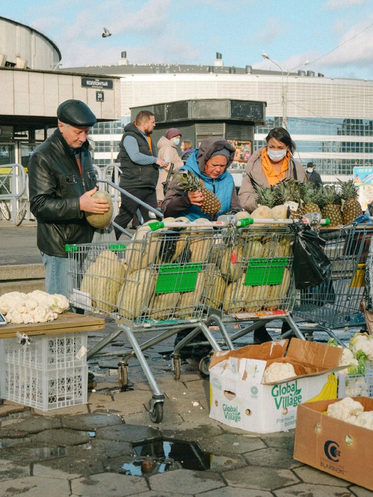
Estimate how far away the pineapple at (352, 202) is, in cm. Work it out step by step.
Endpoints: (350, 180), (352, 221)
Actual size ~ 33.7 cm
Size in pixels = sqrt((352 - 350)**2 + (221 - 180)**2) = 41 px
Focal length ~ 730 px
Depth = focal length * actual size / size in pixels = 730 * 33.7 / 41 = 600.0 cm
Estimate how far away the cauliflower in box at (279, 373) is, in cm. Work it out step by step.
Endpoints: (262, 380), (296, 373)
Actual size ~ 21.3 cm
Size in pixels = sqrt((296 - 262)**2 + (380 - 373)**2) = 35 px
Depth = focal length * actual size / size in pixels = 730 * 21.3 / 35 = 444.3 cm
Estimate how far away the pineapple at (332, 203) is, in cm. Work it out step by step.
Endpoints: (329, 185), (331, 226)
Actual size ~ 33.3 cm
Size in pixels = sqrt((331 - 329)**2 + (226 - 185)**2) = 41 px
Depth = focal length * actual size / size in pixels = 730 * 33.3 / 41 = 592.9 cm
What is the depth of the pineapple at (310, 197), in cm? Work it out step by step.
Endpoints: (304, 183), (304, 215)
Actual size ~ 25.7 cm
Size in pixels = 215 - 183 = 32 px
Depth = focal length * actual size / size in pixels = 730 * 25.7 / 32 = 586.3 cm
